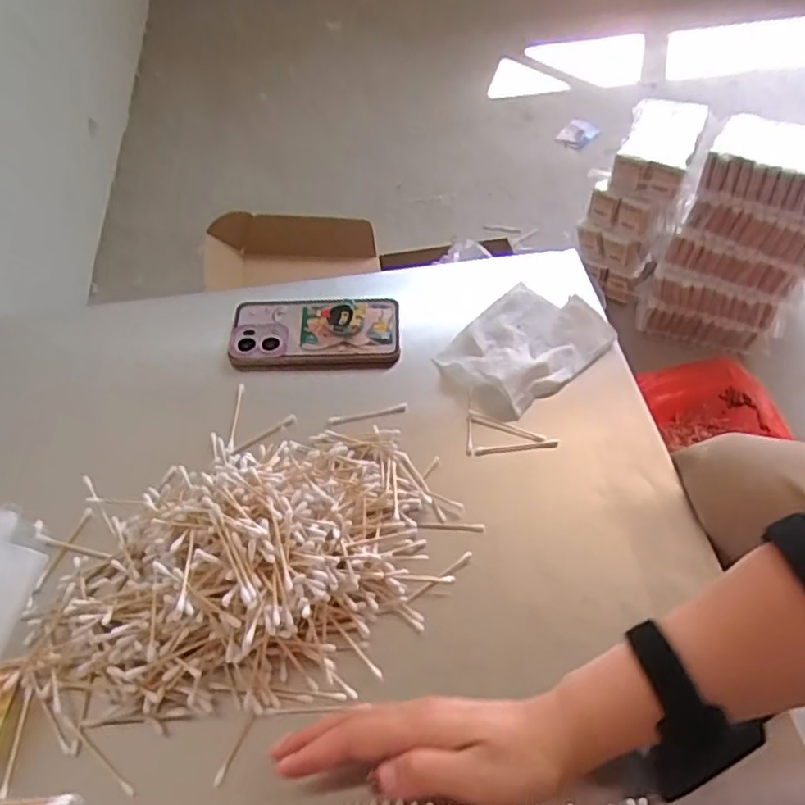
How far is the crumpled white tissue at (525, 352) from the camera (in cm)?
61.4
